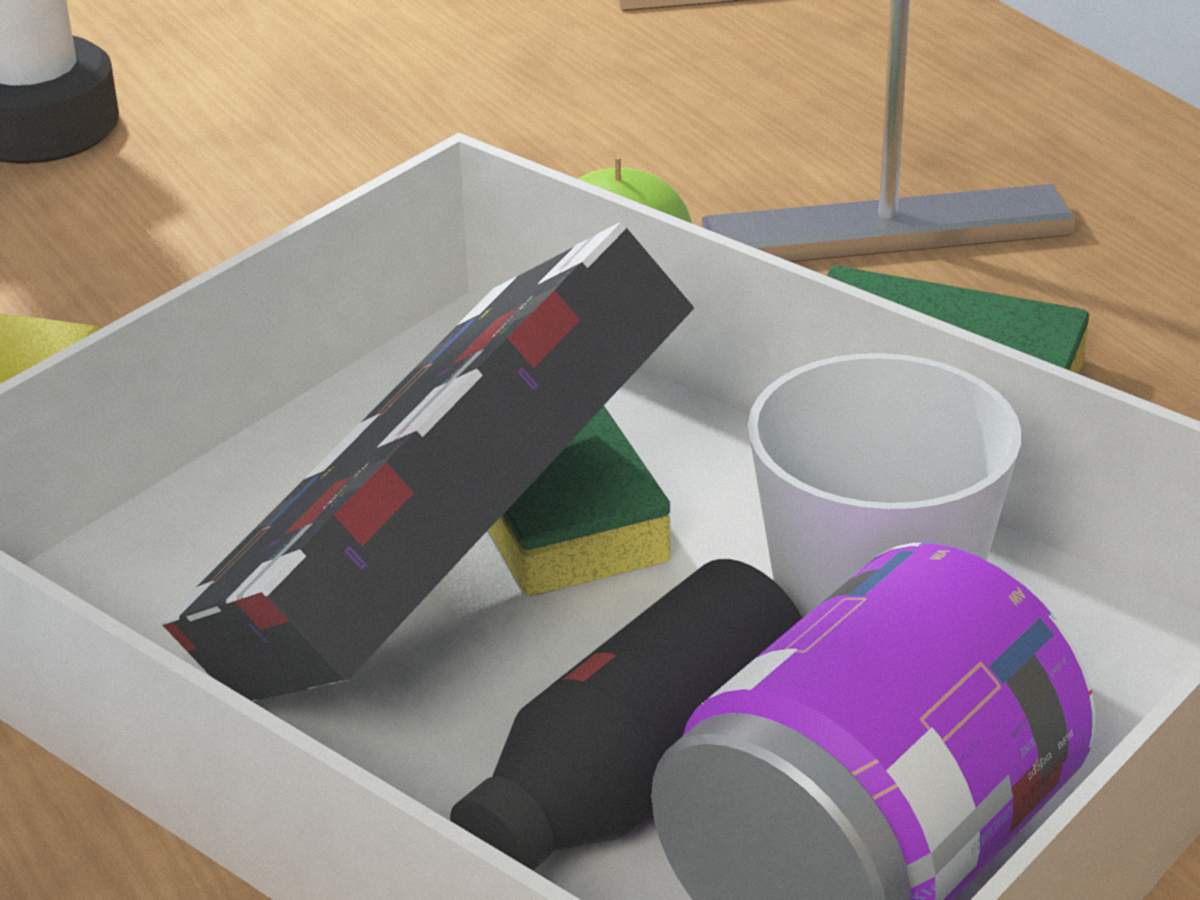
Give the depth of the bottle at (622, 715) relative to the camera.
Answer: The image puts the bottle at (622, 715) at a depth of 0.71 metres.
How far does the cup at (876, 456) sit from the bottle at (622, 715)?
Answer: The bottle at (622, 715) and the cup at (876, 456) are 0.15 metres apart.
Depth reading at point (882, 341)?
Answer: Measured from the camera, point (882, 341) is 0.86 metres away.
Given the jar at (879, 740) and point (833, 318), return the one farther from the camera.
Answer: Between point (833, 318) and the jar at (879, 740), the one that lies farther from the camera is point (833, 318).
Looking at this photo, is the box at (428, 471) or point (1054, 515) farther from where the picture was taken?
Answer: Ranking the box at (428, 471) and point (1054, 515) by depth, the farther comes out as point (1054, 515).
